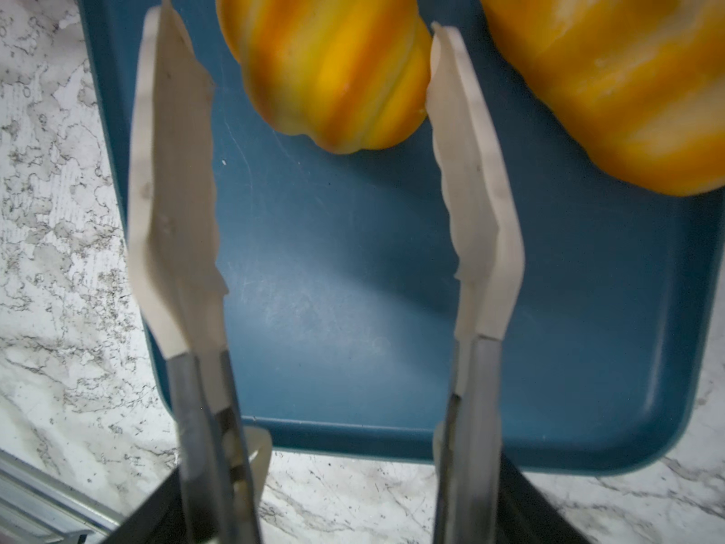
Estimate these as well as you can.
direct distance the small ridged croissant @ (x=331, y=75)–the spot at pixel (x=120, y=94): 13.1 cm
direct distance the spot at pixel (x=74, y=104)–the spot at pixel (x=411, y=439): 25.6 cm
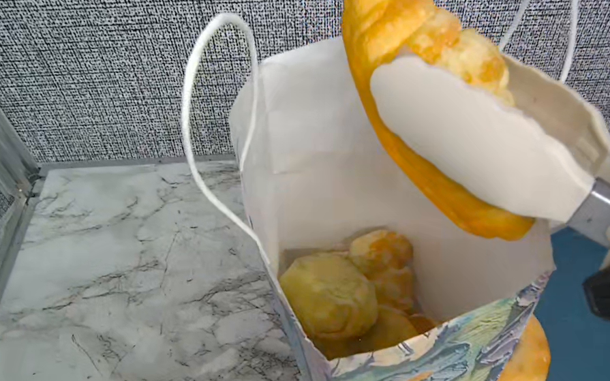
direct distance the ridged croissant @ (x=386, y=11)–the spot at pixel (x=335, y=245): 29.2 cm
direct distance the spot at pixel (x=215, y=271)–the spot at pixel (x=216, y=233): 5.3 cm
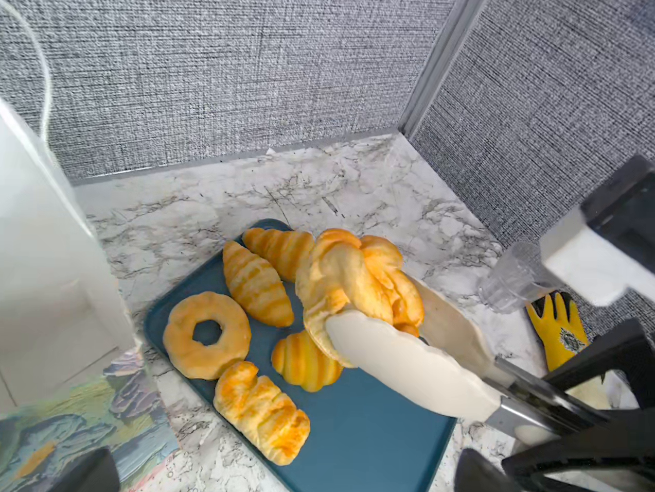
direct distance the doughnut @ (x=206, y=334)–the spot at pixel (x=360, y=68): 56.7 cm
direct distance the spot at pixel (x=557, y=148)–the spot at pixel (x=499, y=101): 13.6 cm
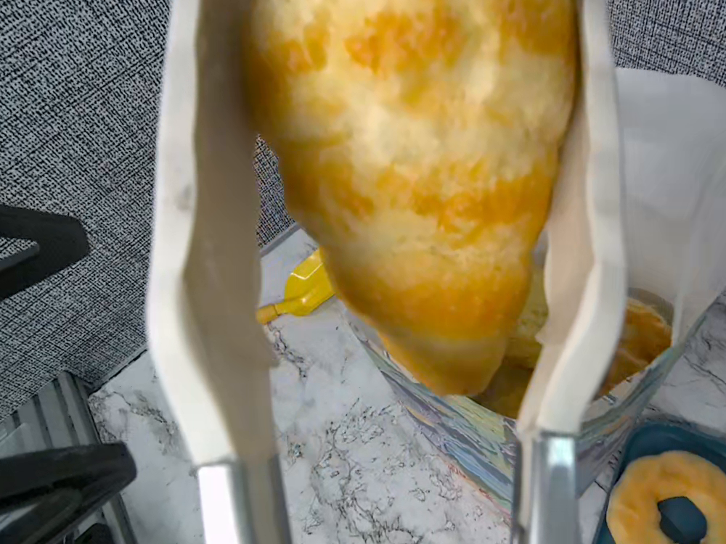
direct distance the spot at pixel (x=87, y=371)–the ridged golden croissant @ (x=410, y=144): 73.8 cm
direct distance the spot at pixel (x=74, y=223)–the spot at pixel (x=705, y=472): 43.7 cm
